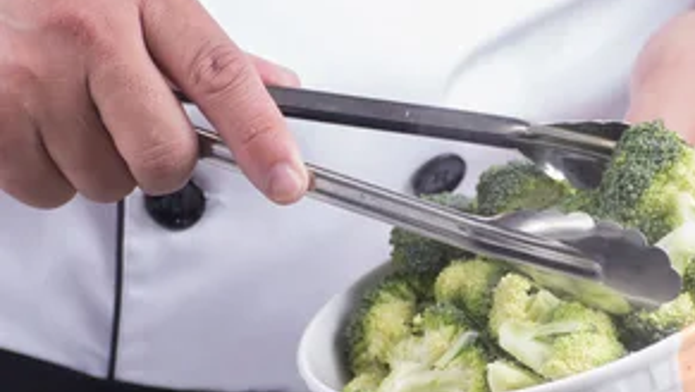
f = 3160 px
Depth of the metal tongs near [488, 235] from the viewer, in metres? Roughly 0.982 metres from the viewpoint.
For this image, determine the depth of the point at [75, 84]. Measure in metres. The depth is 1.014 metres.
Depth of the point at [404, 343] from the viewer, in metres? It's about 1.021 metres away.
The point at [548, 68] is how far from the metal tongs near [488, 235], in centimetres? I'd say 23.5 centimetres.
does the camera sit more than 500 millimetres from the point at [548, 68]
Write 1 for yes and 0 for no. 1
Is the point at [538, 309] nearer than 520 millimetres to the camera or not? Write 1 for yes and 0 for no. 0
